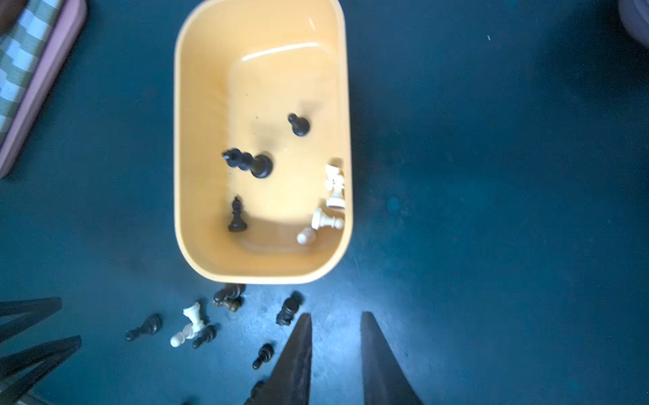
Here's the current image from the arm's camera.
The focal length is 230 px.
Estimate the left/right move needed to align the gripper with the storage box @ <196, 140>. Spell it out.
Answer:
left thirteen centimetres
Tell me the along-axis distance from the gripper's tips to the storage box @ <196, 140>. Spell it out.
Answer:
seventeen centimetres
